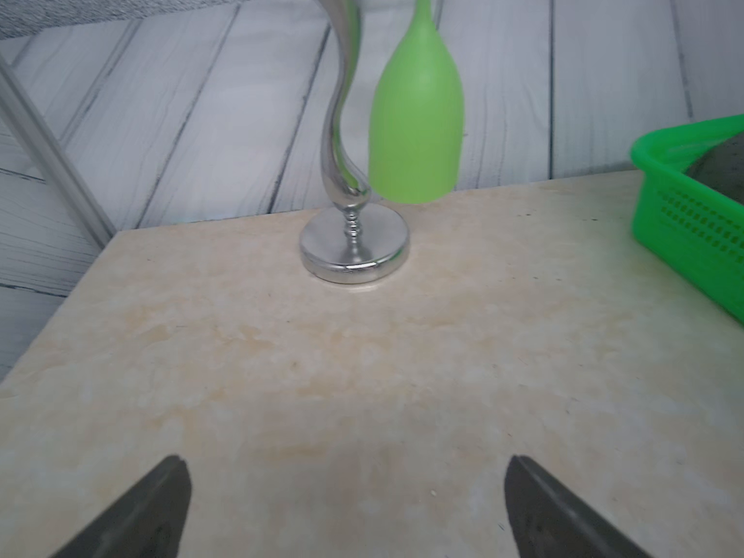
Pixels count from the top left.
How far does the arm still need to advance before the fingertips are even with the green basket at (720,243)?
0.212 m
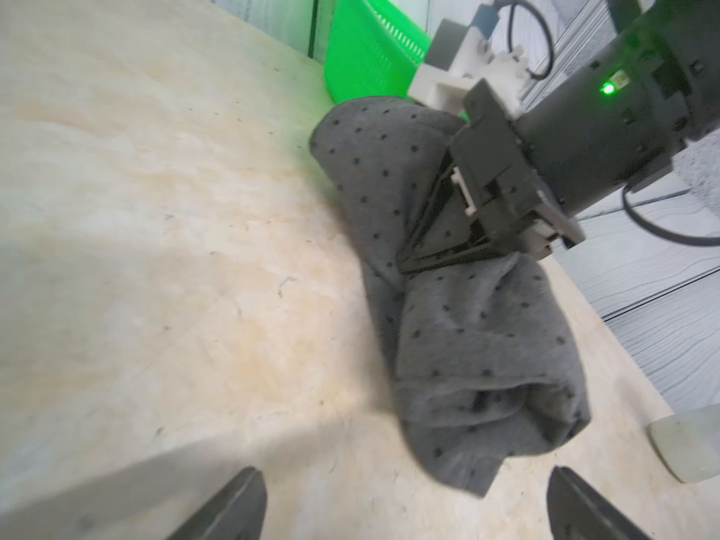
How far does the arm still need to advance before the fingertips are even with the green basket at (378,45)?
0.266 m
